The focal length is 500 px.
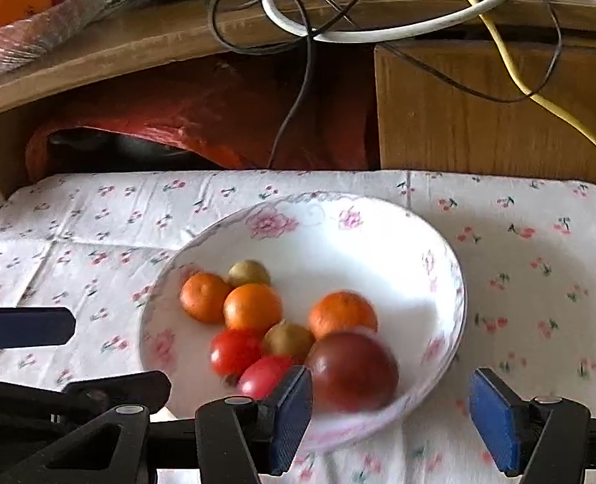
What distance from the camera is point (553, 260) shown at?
11.09 inches

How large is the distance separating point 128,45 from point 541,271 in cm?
32.3

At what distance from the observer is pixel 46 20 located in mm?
327

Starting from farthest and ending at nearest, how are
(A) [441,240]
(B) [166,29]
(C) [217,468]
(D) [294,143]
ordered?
1. (D) [294,143]
2. (B) [166,29]
3. (A) [441,240]
4. (C) [217,468]

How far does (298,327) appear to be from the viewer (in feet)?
0.854

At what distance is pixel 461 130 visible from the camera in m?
0.336

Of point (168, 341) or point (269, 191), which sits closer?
point (168, 341)

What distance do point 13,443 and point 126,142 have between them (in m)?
0.417

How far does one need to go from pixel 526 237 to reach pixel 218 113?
0.279m

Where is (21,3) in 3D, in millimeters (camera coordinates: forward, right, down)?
(324, -232, -188)

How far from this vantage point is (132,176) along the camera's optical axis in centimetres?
43.8

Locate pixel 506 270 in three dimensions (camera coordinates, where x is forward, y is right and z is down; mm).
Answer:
(287, 127, 17)

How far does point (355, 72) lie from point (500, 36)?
0.821ft

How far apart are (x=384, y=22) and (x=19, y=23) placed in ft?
0.885

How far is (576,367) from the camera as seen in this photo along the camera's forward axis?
0.741 ft

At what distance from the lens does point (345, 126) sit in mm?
485

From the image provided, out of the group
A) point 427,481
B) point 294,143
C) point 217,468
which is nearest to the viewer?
point 217,468

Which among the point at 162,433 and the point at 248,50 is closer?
the point at 162,433

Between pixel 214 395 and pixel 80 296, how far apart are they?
0.157 m

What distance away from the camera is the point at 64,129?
1.544 feet

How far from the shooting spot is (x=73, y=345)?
0.316 m

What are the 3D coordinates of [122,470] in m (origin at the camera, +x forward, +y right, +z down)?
(0.068, -0.028, 0.034)

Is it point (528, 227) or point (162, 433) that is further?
point (528, 227)
